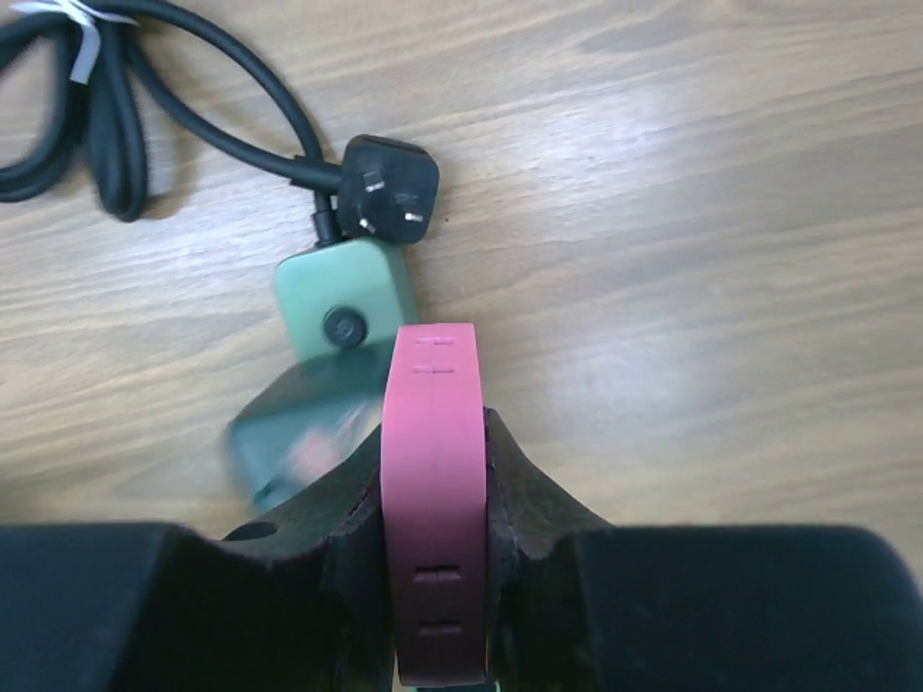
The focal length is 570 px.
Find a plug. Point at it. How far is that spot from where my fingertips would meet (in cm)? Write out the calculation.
Where the fingertips would meet: pixel (444, 423), depth ≈ 14.9 cm
Plug: pixel (390, 183), depth ≈ 20.3 cm
Forward = object depth - fingertip depth = 20.3 - 14.9 = 5.4 cm
Right of the fingertips ≈ -2.1 cm
Down from the fingertips ≈ -7.8 cm
Straight-line distance = √(forward² + right² + down²) = √(5.4² + (-2.1)² + (-7.8)²) = 9.7 cm
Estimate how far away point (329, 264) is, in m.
0.208
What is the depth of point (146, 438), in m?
0.261
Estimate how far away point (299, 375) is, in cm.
20.3
